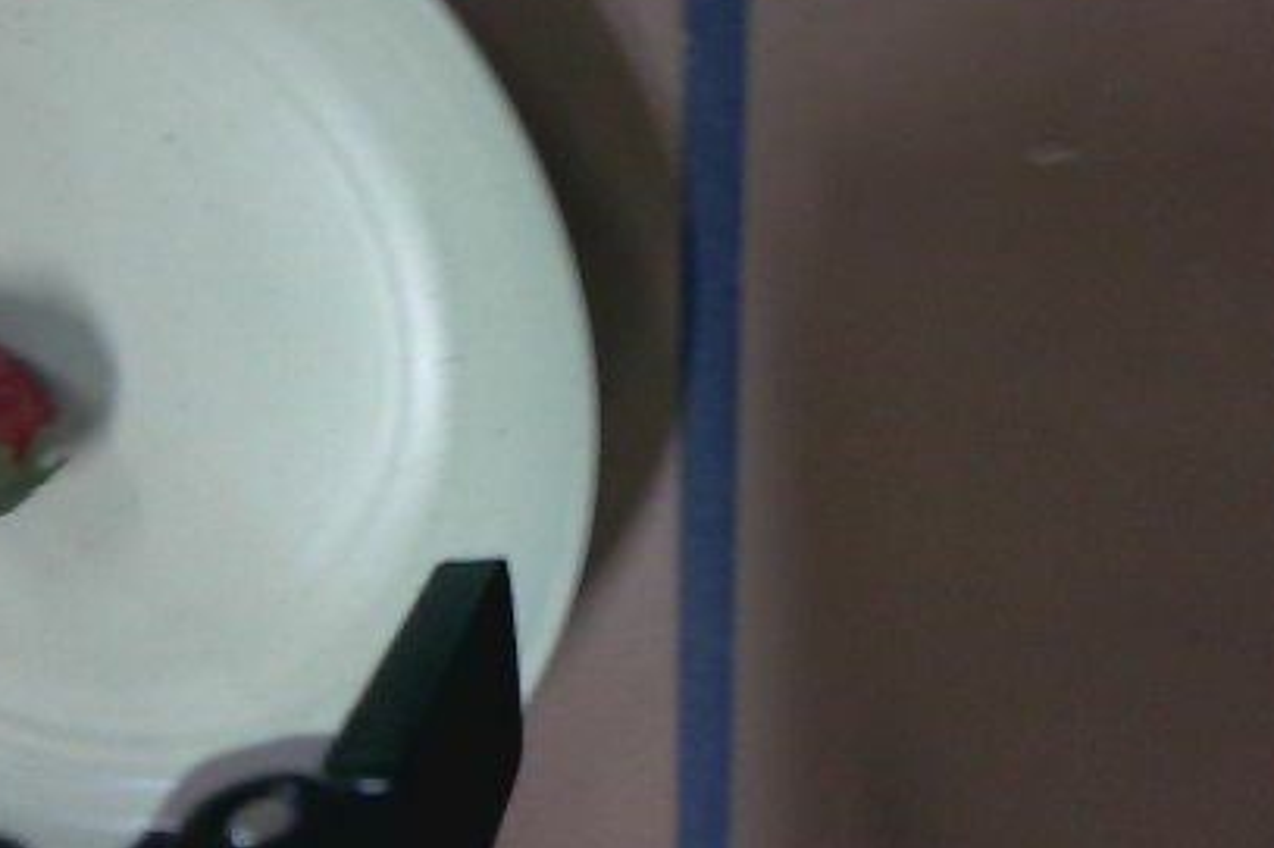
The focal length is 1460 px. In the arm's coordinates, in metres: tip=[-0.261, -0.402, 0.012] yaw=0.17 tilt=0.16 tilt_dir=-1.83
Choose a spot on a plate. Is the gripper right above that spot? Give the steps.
Plate: pixel (154, 114)
Where the gripper would land: (957, 446)
Gap right in the picture ≈ -0.105 m
Gap up in the picture ≈ 0.043 m
Picture right, in the arm's axes = (cos(yaw), sin(yaw)) = (cos(0.17), sin(0.17)) = (0.986, 0.169)
Picture up, in the arm's axes = (-sin(yaw), cos(yaw)) = (-0.169, 0.986)
Move = gap right × picture right + gap up × picture up = -0.105 × (0.986, 0.169) + 0.043 × (-0.169, 0.986) = (-0.111, 0.025) m
Target = tip + move = (-0.261, -0.402) + (-0.111, 0.025) = (-0.372, -0.377) m
Distance to move = √((-0.111)² + 0.025²) = 0.114 m
Lined up (within 0.02 m)? 0.114 ≥ 0.02, so no
